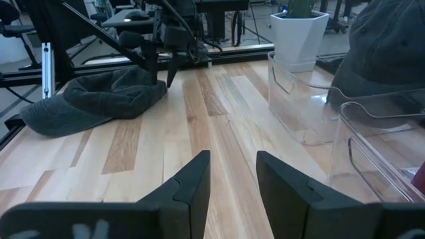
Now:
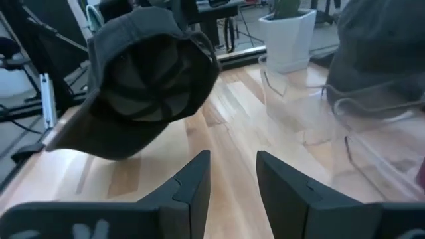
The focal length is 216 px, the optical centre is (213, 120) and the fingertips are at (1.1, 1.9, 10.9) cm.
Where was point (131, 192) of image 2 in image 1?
[127, 170]
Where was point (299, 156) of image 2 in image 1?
[298, 154]
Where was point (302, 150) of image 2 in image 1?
[301, 149]
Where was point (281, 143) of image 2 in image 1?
[281, 140]
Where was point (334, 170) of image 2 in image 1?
[333, 171]
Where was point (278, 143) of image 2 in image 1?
[278, 139]
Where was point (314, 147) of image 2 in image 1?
[313, 148]
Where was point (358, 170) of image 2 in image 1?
[357, 172]
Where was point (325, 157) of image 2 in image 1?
[324, 157]
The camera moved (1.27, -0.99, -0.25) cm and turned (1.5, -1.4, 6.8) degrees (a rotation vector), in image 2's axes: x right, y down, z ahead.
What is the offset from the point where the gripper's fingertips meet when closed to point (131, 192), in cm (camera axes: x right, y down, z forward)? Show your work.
Match in image 1: (127, 170)
Lens distortion: small
With the camera's turn undone = (127, 170) rotated by (-1.5, 1.4, -6.8) degrees = (139, 185)
Shift in x = 139 - 131 = 8 px, too small to triangulate
Estimated depth ≈ 31.4 cm
Right of the camera = (x - centre x) × depth / focal length = (131 - 213) × 31.4 / 216 = -11.9 cm
Down from the camera = (y - centre y) × depth / focal length = (192 - 120) × 31.4 / 216 = 10.5 cm
Offset = (right, down, depth) - fingertips = (-11.9, 10.5, 31.4) - (1.1, 1.9, 10.9) = (-13.0, 8.6, 20.5) cm
Would closing now pinch that exact spot? no
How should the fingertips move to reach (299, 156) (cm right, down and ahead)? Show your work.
Match in image 1: (298, 154)
Lens distortion: small
With the camera's turn undone = (298, 154) rotated by (-1.5, 1.4, -6.8) degrees = (308, 149)
Shift in x = 308 - 299 = 9 px, too small to triangulate
Estimated depth ≈ 32.3 cm
Right of the camera = (x - centre x) × depth / focal length = (299 - 213) × 32.3 / 216 = 12.9 cm
Down from the camera = (y - centre y) × depth / focal length = (156 - 120) × 32.3 / 216 = 5.4 cm
Offset = (right, down, depth) - fingertips = (12.9, 5.4, 32.3) - (1.1, 1.9, 10.9) = (11.8, 3.5, 21.4) cm
Would closing now pinch that exact spot? no
